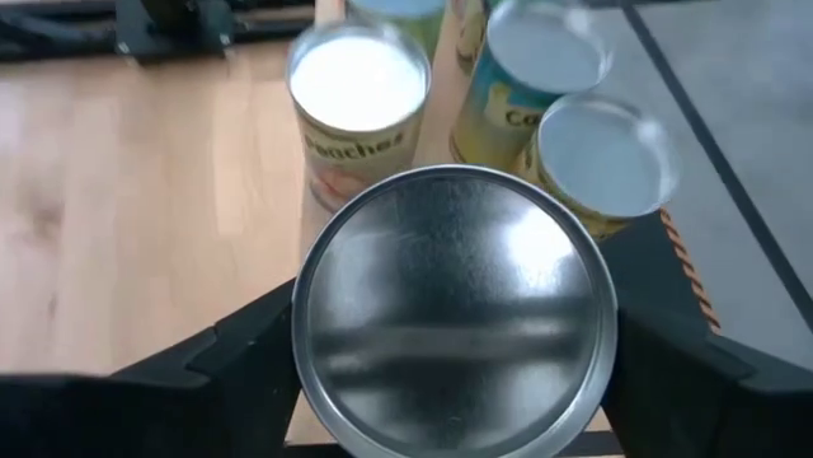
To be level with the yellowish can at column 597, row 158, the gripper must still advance 9 cm.
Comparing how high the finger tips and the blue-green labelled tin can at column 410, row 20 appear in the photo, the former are lower.
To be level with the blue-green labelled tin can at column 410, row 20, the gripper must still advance 18 cm.
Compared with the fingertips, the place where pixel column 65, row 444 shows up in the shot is lower.
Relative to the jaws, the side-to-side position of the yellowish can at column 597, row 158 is 8 cm right.
